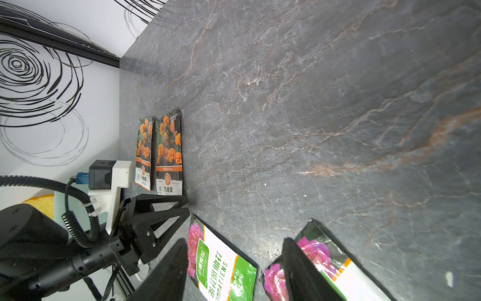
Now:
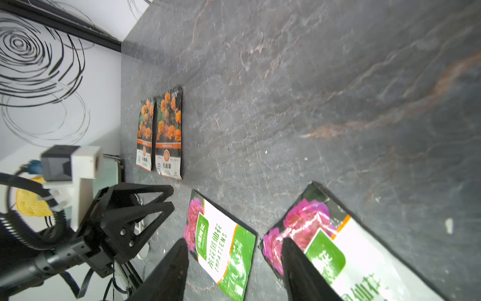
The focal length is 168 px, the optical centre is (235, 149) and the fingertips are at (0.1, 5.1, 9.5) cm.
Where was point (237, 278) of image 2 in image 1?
out of view
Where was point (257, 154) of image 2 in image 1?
[257, 185]
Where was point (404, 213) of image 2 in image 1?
[404, 261]
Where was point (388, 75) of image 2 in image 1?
[384, 122]
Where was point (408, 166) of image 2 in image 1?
[407, 215]
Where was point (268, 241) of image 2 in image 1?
[269, 276]
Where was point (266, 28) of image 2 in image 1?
[263, 62]
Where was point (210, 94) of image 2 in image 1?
[208, 120]
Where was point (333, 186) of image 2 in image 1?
[333, 226]
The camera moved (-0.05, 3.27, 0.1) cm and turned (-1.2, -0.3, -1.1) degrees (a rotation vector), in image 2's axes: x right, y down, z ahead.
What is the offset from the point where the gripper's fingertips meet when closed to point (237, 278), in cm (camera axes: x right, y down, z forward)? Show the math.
In image 1: out of view, so can't triangulate
Depth by eye ≈ 22.9 cm
Right of the camera ≈ 0.3 cm
Down from the camera ≈ 16.3 cm
Offset = (right, down, depth) - fingertips = (0.3, 16.3, 22.9) - (0.1, 5.1, 9.5) = (0.2, 11.2, 13.4) cm
Between the fingers? no
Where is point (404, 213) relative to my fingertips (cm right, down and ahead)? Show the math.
In image 1: (404, 261)
Lens distortion: small
Without the rotation = (404, 261) rotated by (1.2, 0.3, 1.1) degrees = (401, 260)
Disparity in y = 260 - 213 = 47 px
Pixels from centre = 260 - 149 = 111 px
Depth = (focal length × move down - pixels from centre × move ahead) / disparity = (168 × 3.27 - 111 × 0.1) / 47 = (549.36 - 11.1) / 47 = 538.26 / 47 = 11.5 cm
Right of the camera ≈ 11.6 cm
Down from the camera ≈ 4.0 cm
Offset = (right, down, depth) - fingertips = (11.6, 4.0, 11.5) - (0.1, 5.1, 9.5) = (11.5, -1.1, 2.0) cm
Between the fingers? no
